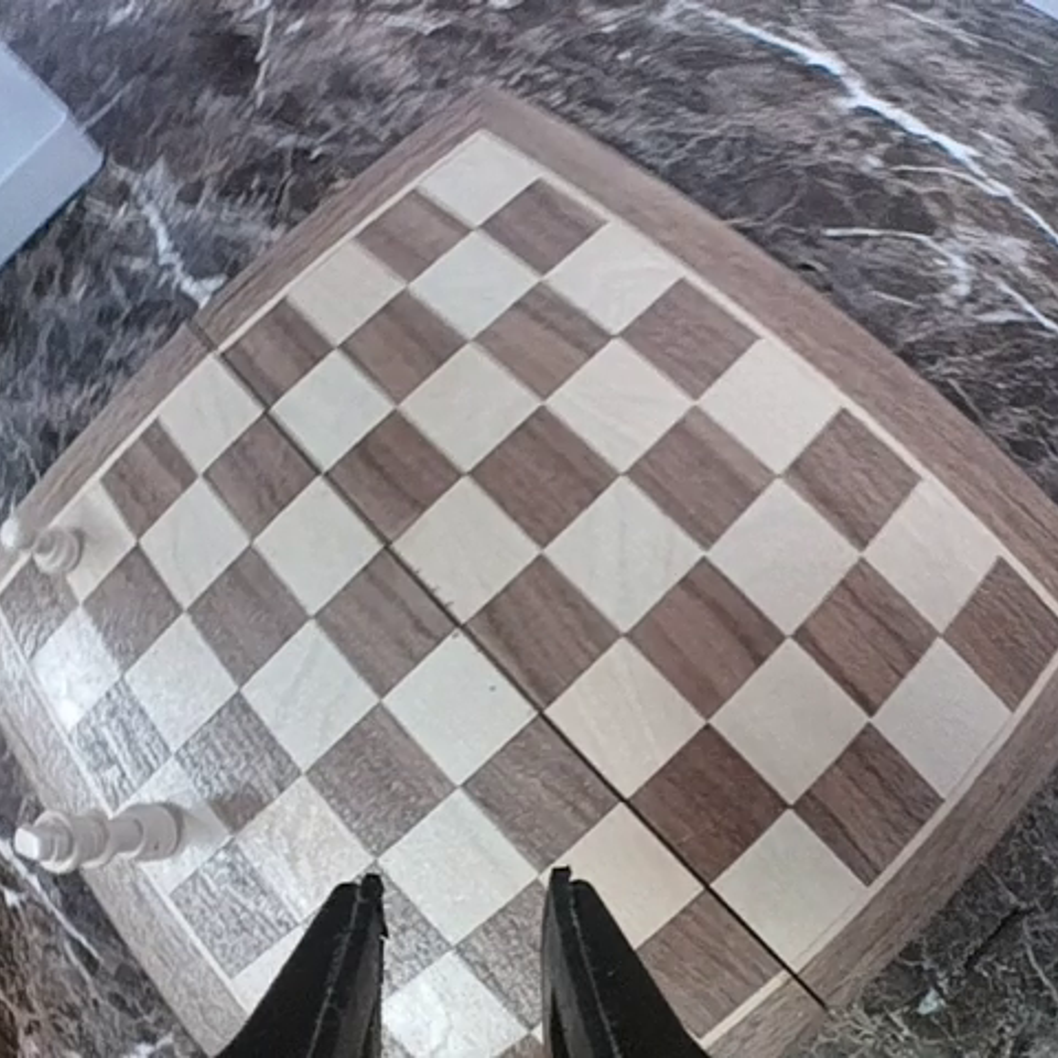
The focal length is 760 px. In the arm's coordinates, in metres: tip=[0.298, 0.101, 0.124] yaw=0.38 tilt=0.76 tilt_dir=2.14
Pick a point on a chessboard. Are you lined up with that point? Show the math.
Chessboard: pixel (527, 545)
Going straight down, the gripper lands at: (525, 841)
Offset right in the image ≈ 0.002 m
Offset up in the image ≈ 0.077 m
Image right, in the arm's axes = (cos(yaw), sin(yaw)) = (cos(0.38), sin(0.38)) = (0.929, 0.371)
Image up, in the arm's axes = (-sin(yaw), cos(yaw)) = (-0.371, 0.929)
Move = offset right × image right + offset up × image up = 0.002 × (0.929, 0.371) + 0.077 × (-0.371, 0.929) = (-0.027, 0.072) m
Target = tip + move = (0.298, 0.101) + (-0.027, 0.072) = (0.271, 0.173) m
Length of the move = √((-0.027)² + 0.072²) = 0.077 m
Lined up (within 0.02 m)? 0.077 ≥ 0.02, so no
